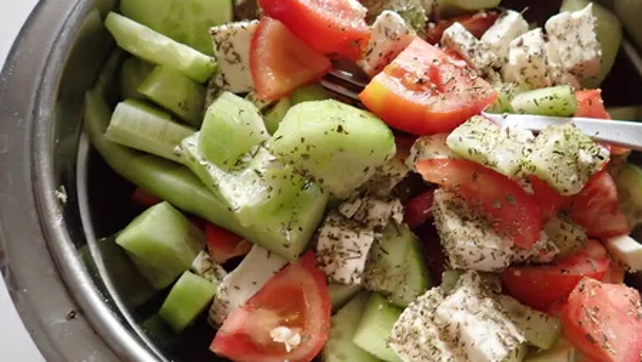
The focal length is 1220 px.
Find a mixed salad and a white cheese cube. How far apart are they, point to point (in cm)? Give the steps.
Mixed salad: at (376, 188), depth: about 40.6 cm
White cheese cube: at (453, 338), depth: about 37.1 cm
Gap in the image plane: about 5.2 cm
Depth gap = 40.6 - 37.1 = 3.5 cm
Total distance = sqrt(gap in the image plane^2 + depth gap^2) = sqrt(5.2^2 + 3.5^2) = 6.3 cm
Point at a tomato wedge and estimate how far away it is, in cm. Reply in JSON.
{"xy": [426, 90], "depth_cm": 40.8}
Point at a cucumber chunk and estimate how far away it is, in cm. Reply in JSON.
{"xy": [333, 143], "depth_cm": 37.8}
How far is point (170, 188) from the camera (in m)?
0.402
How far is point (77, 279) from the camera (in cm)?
35.6
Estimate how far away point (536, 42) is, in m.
0.434
